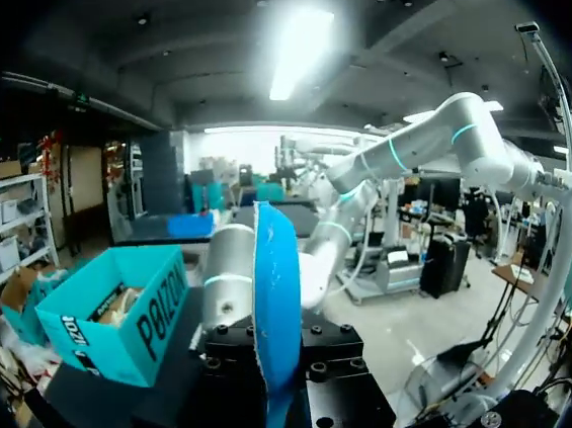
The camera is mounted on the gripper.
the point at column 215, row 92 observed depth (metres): 3.98
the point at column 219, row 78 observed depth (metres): 3.32
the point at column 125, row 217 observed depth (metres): 3.06
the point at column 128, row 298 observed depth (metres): 0.37
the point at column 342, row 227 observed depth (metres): 0.52
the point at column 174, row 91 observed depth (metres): 3.63
